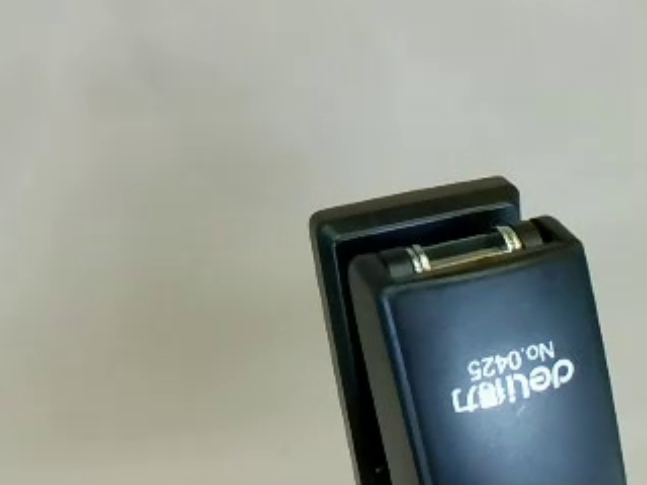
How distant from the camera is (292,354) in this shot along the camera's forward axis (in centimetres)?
33.7

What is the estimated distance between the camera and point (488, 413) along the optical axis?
91 mm

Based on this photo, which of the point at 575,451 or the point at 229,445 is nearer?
the point at 575,451

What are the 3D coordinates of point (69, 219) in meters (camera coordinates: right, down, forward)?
(-0.114, -0.011, 0.316)

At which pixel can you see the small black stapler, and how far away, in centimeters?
(490, 455), 9.2 centimeters

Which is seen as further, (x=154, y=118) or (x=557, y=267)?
(x=154, y=118)

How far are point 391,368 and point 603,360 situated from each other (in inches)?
1.19

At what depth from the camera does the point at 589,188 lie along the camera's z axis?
0.333 m

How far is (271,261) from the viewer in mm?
327

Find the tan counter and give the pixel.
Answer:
(98,170)

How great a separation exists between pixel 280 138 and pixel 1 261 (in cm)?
14.0

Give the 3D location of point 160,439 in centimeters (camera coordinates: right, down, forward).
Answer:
(-8.0, 9.4, 34.1)

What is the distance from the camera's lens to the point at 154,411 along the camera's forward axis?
1.109 ft

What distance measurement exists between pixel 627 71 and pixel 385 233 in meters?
0.261

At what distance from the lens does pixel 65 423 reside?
336 mm

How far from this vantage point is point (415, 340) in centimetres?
9.0

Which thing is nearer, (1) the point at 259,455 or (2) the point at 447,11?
(2) the point at 447,11

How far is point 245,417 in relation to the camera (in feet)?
1.122
